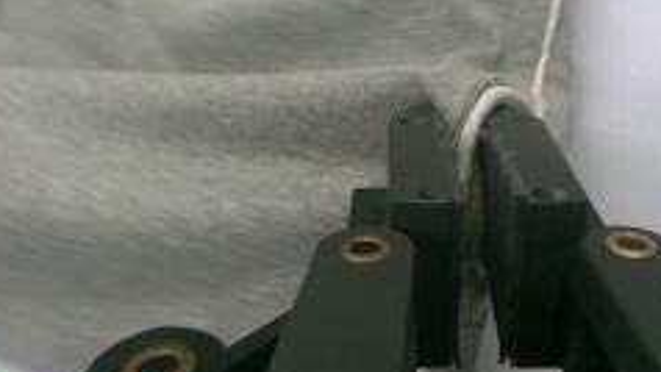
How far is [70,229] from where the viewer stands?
16.7 centimetres

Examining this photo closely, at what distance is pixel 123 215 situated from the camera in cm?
16.2

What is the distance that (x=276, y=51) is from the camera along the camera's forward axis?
0.198 m

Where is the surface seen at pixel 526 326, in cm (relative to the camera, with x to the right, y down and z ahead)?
(2.7, 2.0, 8.1)

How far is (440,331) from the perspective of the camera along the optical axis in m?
0.084

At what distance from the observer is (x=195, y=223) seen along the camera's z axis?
153 millimetres

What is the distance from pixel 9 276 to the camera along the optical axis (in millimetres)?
181

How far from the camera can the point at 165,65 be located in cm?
21.1

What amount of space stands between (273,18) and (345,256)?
141mm

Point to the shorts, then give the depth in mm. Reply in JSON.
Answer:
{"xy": [179, 115], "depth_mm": 171}

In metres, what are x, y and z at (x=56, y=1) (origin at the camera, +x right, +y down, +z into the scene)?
(-0.102, -0.070, 0.243)

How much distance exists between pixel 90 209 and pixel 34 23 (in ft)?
0.370

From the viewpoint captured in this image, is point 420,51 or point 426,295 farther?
point 420,51

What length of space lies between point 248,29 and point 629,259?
0.523 ft

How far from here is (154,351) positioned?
65 millimetres

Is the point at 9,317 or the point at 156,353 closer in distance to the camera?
the point at 156,353

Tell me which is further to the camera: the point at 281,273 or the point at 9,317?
the point at 9,317

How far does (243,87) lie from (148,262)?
5.1 cm
